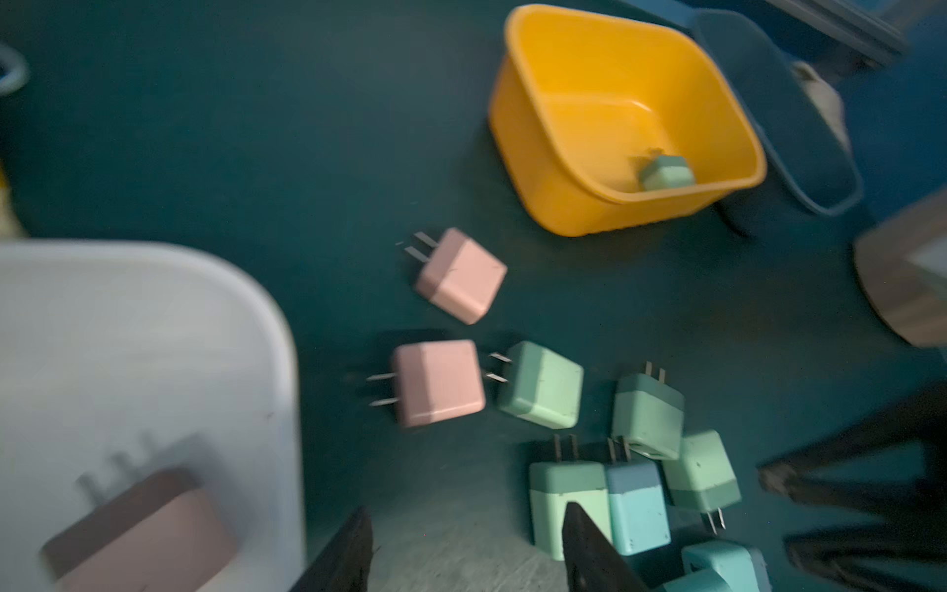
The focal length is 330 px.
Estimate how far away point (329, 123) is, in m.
0.23
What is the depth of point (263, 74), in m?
0.22
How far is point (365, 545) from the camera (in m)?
0.08
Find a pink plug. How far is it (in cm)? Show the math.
Pixel: (461, 274)
Edge pixels: (431, 302), (472, 239)
Size in the image = sqrt((472 - 431)^2 + (302 - 239)^2) = 75 px
Real size: about 4.4 cm
Distance from the camera = focal length * real size / size in the image = 330 * 4.4 / 75 = 19.4 cm
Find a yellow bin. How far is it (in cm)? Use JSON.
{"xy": [609, 89], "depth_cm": 33.5}
